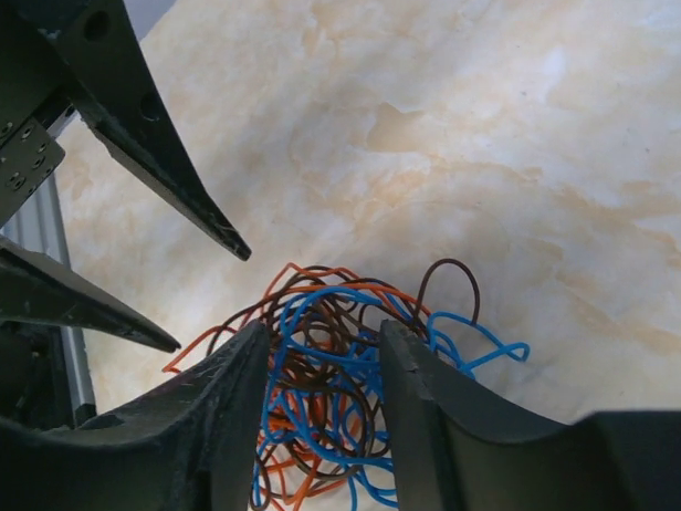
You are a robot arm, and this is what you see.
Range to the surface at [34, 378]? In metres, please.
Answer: 0.311 metres
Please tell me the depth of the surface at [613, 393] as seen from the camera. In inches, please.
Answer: 6.1 inches
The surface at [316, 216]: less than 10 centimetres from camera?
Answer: no
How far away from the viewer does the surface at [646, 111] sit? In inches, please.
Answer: 7.3 inches
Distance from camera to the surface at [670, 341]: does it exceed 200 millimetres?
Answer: no
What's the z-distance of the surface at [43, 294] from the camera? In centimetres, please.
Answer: 14.1 centimetres
